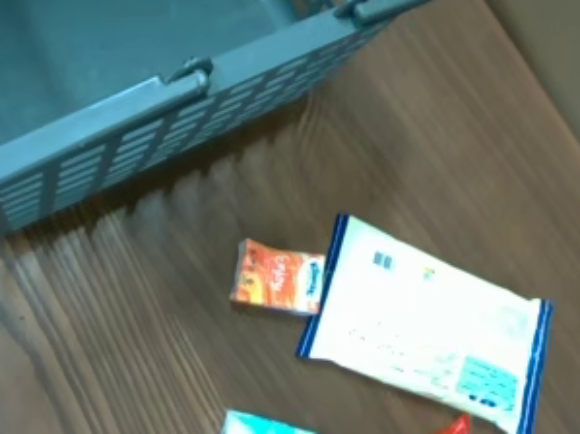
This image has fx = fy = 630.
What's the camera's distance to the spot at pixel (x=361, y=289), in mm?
564

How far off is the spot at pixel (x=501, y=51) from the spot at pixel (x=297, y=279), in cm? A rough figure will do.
39

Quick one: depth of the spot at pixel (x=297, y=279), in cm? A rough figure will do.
54

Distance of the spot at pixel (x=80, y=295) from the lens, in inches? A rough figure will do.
20

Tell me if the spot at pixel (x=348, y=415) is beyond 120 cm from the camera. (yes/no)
no

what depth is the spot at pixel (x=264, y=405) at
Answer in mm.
529

